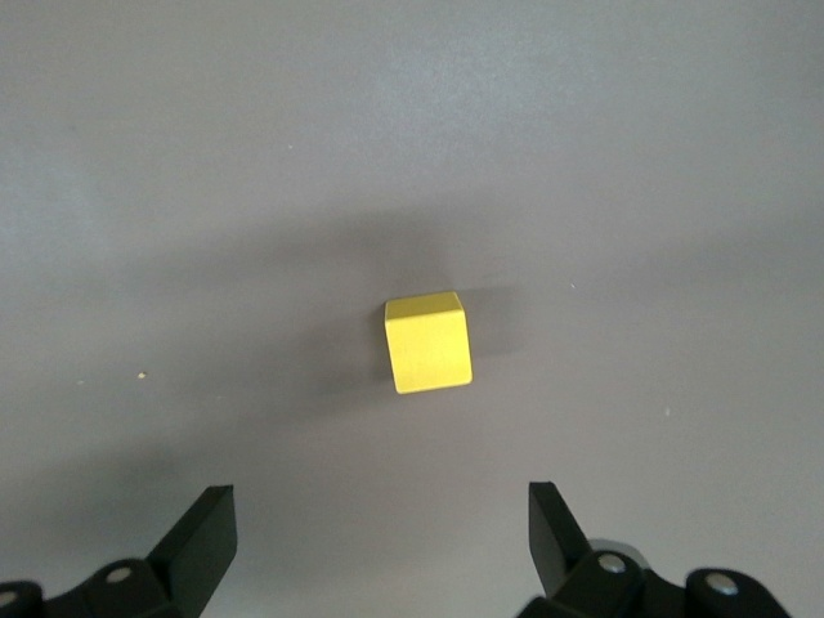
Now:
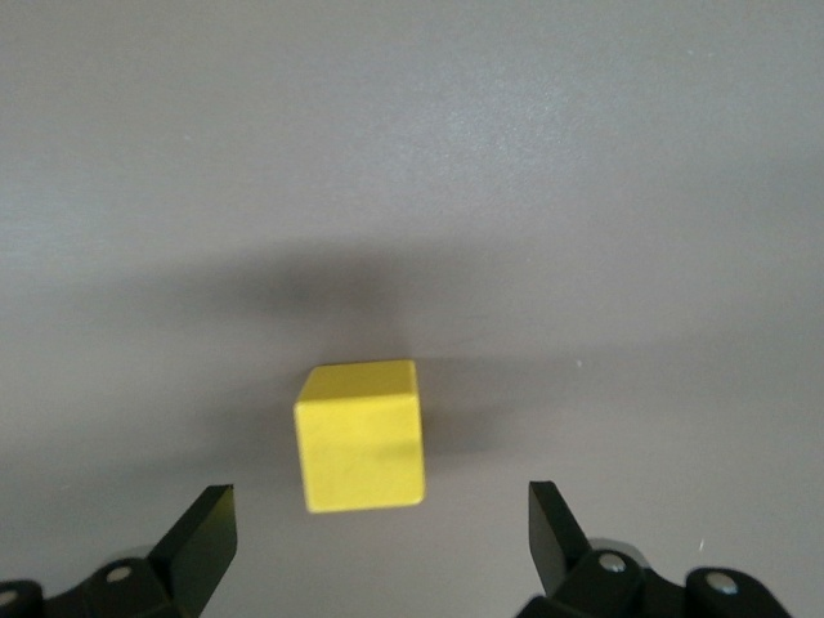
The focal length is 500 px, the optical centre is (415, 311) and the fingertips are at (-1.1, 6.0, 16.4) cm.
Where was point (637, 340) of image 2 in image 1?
[615, 268]
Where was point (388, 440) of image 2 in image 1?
[446, 342]
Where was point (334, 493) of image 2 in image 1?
[412, 380]
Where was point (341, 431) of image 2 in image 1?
[415, 338]
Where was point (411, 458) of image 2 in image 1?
[462, 354]
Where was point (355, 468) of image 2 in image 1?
[426, 362]
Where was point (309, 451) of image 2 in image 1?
[394, 353]
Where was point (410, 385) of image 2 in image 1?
[458, 305]
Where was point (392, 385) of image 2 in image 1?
[446, 305]
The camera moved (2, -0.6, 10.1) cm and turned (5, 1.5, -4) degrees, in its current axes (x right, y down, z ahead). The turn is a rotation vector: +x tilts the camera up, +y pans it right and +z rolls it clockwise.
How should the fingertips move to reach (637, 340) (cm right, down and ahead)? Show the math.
Same point in image 1: (615, 268)
Lens distortion: small
Corrected for the turn = (615, 268) rotated by (-5, -1.5, 4) degrees = (600, 325)
Shift in x = 600 - 637 = -37 px
Pixels from centre = 600 - 415 = 185 px
Depth = (focal length × move right - pixels from centre × move ahead) / shift = (500 × 2 - 185 × 10.1) / (-37) = (1000 - 1868.5) / (-37) = -868.5 / (-37) = 23.5 cm
Right of the camera = (x - centre x) × depth / focal length = (637 - 415) × 23.5 / 500 = 10.4 cm
Down from the camera = (y - centre y) × depth / focal length = (340 - 311) × 23.5 / 500 = 1.4 cm
Offset = (right, down, depth) - fingertips = (10.4, 1.4, 23.5) - (-1.1, 6.0, 16.4) = (11.5, -4.6, 7.1) cm
Between the fingers? no
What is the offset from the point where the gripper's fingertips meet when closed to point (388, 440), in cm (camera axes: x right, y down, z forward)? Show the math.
Same point in image 1: (446, 342)
Lens distortion: small
Corrected for the turn = (446, 342) rotated by (-5, -1.5, 4) degrees = (429, 388)
Shift in y = 388 - 440 = -52 px
Pixels from centre = 388 - 311 = 77 px
Depth = (focal length × move down - pixels from centre × move ahead) / shift = (500 × (-0.6) - 77 × 10.1) / (-52) = (-300 - 777.7) / (-52) = -1077.7 / (-52) = 20.7 cm
Right of the camera = (x - centre x) × depth / focal length = (388 - 415) × 20.7 / 500 = -1.1 cm
Down from the camera = (y - centre y) × depth / focal length = (440 - 311) × 20.7 / 500 = 5.3 cm
Offset = (right, down, depth) - fingertips = (-1.1, 5.3, 20.7) - (-1.1, 6.0, 16.4) = (0.0, -0.7, 4.3) cm
Between the fingers? no
